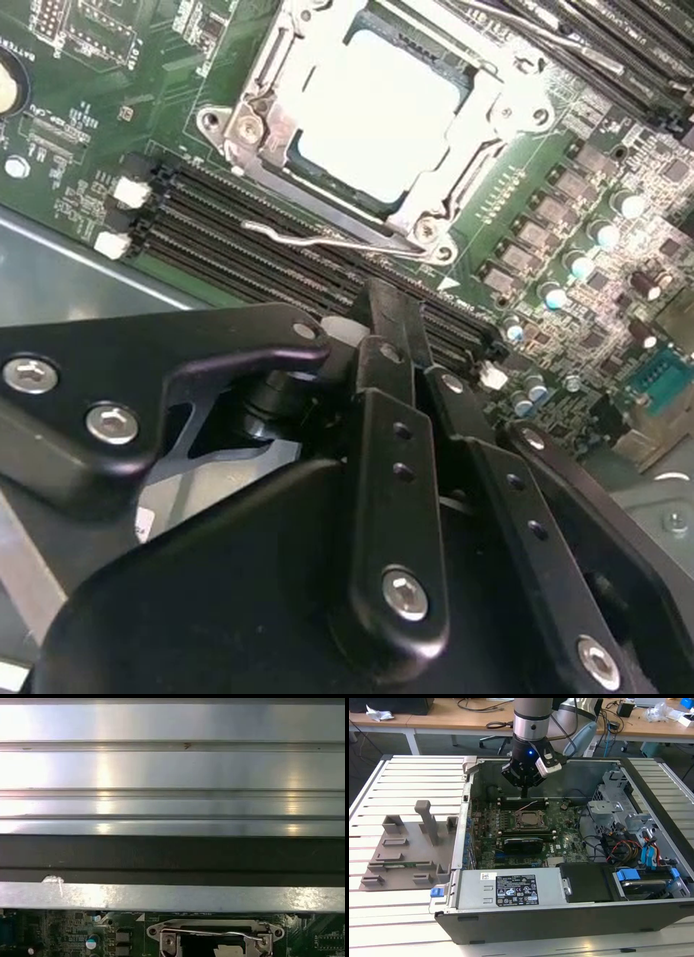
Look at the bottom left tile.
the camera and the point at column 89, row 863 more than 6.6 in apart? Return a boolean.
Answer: false
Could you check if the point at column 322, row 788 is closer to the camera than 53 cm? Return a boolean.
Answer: true
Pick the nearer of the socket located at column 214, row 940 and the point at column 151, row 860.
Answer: the point at column 151, row 860
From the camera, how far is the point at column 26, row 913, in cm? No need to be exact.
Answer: 23 cm
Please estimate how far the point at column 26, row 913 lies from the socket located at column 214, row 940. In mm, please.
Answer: 146 mm
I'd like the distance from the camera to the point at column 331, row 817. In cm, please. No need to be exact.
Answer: 25 cm
